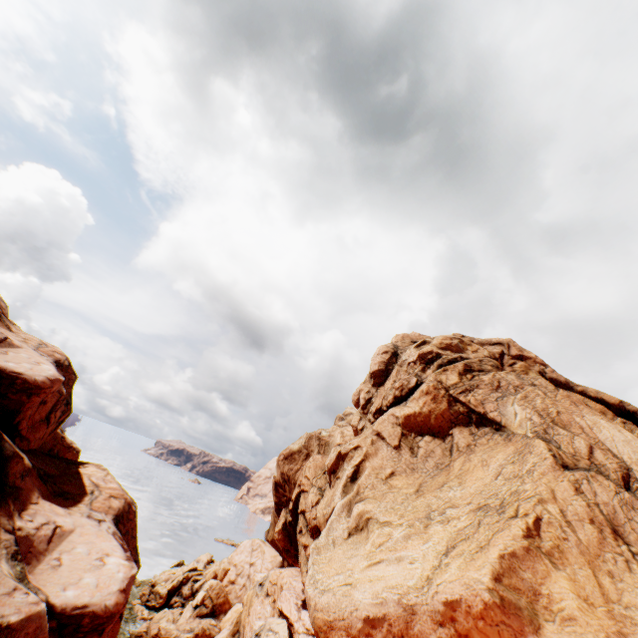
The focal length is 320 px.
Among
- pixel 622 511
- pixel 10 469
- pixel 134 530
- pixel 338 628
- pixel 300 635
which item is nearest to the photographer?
pixel 338 628

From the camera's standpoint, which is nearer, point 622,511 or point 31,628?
point 31,628

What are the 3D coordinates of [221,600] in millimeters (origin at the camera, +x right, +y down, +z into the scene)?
(-11902, 34485, 39062)

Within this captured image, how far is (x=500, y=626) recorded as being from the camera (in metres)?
11.1

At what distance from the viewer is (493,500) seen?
15.6m

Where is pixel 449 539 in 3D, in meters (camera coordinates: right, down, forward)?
(5.87, 9.96, 14.39)

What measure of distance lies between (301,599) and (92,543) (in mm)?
15577

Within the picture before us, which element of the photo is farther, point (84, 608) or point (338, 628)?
point (84, 608)

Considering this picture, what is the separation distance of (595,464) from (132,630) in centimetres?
4542

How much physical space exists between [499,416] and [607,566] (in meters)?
8.79

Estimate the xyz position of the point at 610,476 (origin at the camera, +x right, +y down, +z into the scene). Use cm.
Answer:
(1577, 849, 1725)

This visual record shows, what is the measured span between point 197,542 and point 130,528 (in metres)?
65.7

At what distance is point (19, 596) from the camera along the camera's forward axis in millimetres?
12977

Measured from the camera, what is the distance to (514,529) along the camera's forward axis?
13633 millimetres

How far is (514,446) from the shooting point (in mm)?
18797

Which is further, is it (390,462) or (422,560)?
(390,462)

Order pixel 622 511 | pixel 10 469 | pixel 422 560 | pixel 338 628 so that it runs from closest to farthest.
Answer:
pixel 338 628 → pixel 422 560 → pixel 622 511 → pixel 10 469

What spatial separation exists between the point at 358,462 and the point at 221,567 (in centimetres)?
4108

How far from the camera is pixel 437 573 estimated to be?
504 inches

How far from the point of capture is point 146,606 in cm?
4000

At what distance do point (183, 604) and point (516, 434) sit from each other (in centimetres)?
4833

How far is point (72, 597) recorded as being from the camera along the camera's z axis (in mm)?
15875

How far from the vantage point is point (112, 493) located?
24.5 m
